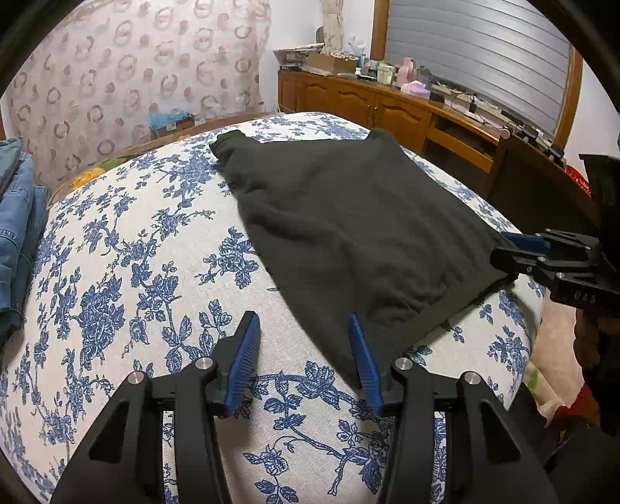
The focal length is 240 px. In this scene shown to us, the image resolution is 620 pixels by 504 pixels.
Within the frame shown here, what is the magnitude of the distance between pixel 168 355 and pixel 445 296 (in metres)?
0.172

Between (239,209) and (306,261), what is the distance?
0.082 meters

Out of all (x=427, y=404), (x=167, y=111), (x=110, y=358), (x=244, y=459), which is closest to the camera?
(x=427, y=404)

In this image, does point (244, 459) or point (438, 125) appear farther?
point (438, 125)

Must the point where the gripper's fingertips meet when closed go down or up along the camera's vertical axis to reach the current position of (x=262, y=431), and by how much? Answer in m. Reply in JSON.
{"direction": "down", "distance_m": 0.045}

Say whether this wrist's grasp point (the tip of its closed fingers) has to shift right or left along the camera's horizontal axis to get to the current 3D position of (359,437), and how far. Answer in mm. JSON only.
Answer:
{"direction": "right", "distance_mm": 27}

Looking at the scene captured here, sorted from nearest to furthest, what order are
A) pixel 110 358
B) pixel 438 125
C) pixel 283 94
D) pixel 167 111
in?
pixel 110 358 → pixel 438 125 → pixel 167 111 → pixel 283 94

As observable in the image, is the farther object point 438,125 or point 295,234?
point 438,125

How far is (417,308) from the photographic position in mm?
130

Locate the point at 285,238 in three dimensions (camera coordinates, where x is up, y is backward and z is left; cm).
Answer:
(1.5, -16.1, 1.2)

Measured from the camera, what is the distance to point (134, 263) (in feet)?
0.484

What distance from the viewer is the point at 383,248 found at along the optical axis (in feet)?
0.498

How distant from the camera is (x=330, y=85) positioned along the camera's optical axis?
1.325 meters

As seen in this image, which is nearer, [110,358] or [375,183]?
[110,358]

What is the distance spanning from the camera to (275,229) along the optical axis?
164mm

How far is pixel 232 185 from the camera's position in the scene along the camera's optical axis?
0.689 feet

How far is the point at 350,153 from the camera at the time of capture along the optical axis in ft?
0.719

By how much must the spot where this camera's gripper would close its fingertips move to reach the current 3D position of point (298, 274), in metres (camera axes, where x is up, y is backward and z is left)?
(0.026, -0.014, 0.003)

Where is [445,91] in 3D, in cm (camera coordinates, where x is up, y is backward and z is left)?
(107.3, -103.9, -90.3)

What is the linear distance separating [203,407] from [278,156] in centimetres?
20.5

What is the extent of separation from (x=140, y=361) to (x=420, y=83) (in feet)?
5.194

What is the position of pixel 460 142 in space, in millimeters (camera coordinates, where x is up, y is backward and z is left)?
(564, -868, -755)

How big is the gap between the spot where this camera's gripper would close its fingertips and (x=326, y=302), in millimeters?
17

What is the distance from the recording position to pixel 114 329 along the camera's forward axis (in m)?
0.113

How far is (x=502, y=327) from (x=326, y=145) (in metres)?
0.230

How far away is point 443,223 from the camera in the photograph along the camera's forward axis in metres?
0.173

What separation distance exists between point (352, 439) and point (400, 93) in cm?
152.2
